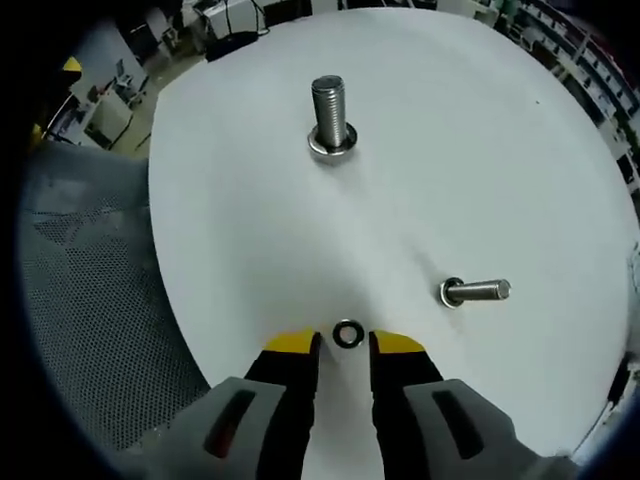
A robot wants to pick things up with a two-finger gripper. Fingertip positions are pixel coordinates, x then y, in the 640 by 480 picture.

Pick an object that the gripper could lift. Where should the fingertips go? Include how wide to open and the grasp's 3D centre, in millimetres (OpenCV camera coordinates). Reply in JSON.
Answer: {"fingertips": [[464, 257], [473, 325]], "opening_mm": 38, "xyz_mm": [73, 28, 95]}

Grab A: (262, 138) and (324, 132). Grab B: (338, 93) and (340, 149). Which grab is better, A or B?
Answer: B

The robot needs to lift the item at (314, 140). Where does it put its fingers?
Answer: [[300, 123], [362, 118]]

